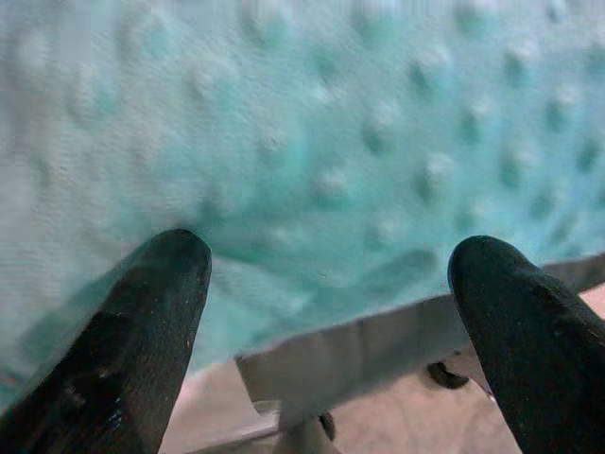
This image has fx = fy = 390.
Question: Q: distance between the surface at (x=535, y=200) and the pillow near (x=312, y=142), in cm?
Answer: About 7.6 cm.

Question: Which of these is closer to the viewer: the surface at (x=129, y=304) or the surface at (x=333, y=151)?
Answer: The surface at (x=129, y=304).

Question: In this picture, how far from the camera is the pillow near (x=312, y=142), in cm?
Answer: About 9.2 cm.

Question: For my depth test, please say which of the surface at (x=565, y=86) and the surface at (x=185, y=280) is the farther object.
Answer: The surface at (x=565, y=86).

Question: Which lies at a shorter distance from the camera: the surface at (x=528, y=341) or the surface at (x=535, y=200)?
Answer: The surface at (x=528, y=341).

